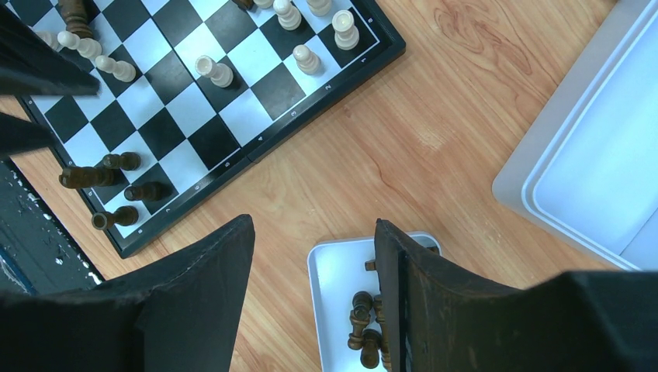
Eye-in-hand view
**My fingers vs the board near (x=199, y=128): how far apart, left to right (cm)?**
Best guess: 9.3 cm left.

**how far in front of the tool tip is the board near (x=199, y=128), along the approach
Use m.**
0.118 m more.

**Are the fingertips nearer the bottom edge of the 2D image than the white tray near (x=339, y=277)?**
No.

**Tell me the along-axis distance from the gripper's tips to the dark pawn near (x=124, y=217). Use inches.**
2.6 in in the pointing direction.

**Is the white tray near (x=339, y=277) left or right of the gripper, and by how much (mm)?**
17 mm right or so.

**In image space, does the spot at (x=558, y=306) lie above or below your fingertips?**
In the photo, the spot at (x=558, y=306) is below the fingertips.

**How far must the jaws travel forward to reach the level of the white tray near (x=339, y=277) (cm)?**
Still 3.1 cm.

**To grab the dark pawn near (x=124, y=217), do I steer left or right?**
I'm going with left.

